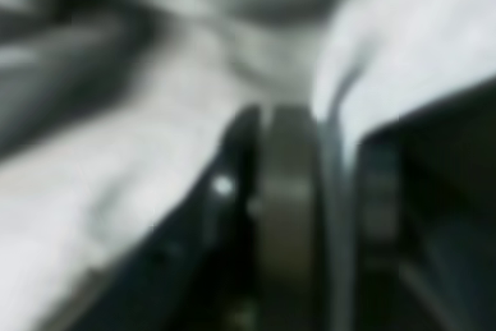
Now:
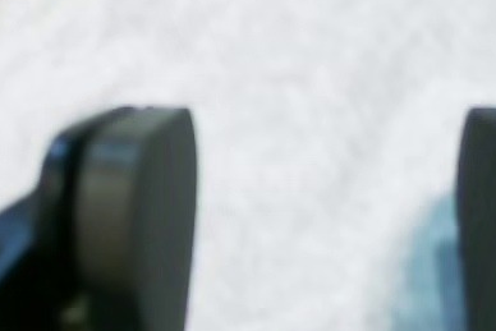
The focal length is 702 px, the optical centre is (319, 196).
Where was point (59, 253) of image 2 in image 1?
on the gripper
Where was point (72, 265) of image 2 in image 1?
on the gripper
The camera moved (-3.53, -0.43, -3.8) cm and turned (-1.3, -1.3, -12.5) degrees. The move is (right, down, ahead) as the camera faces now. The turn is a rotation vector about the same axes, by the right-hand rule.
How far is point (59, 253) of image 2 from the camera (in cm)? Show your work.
Match in image 1: it moves with the camera, so can't triangulate
Depth ≈ 8.3 cm
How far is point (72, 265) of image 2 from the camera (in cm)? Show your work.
Match in image 1: it moves with the camera, so can't triangulate
Depth ≈ 8.4 cm
